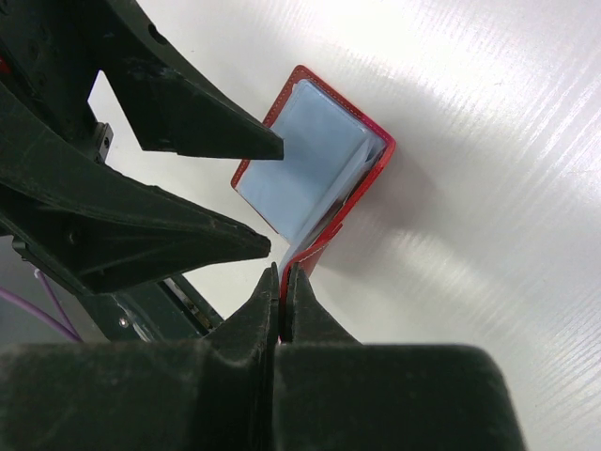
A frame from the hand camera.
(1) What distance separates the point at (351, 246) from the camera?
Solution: 9.6in
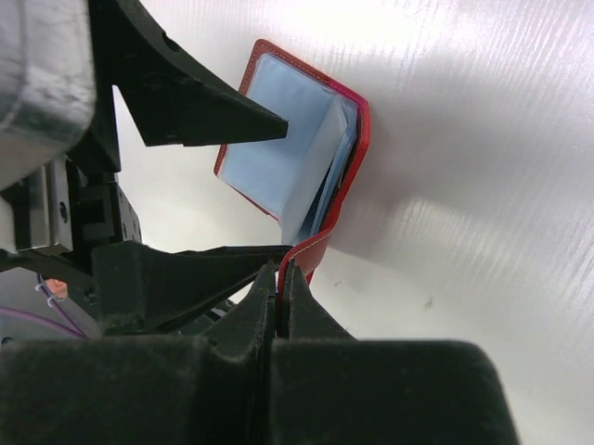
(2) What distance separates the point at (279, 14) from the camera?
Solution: 8.7in
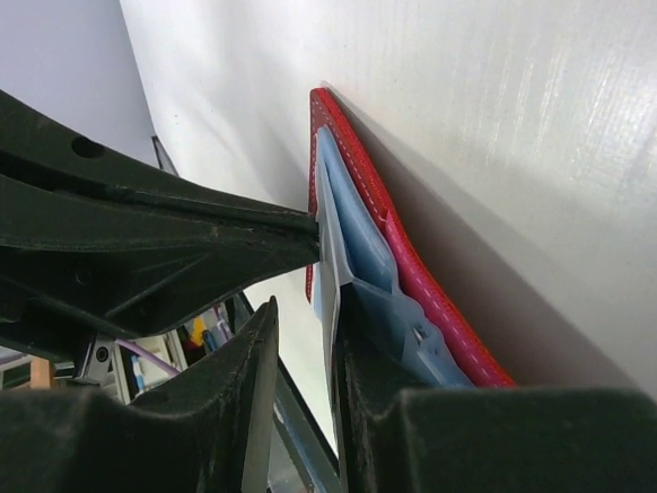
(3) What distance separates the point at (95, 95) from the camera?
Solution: 25.3in
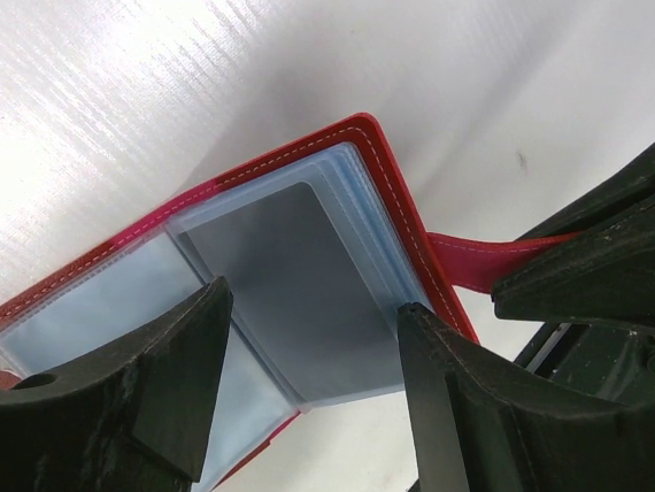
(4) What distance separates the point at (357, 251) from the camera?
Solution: 5.2in
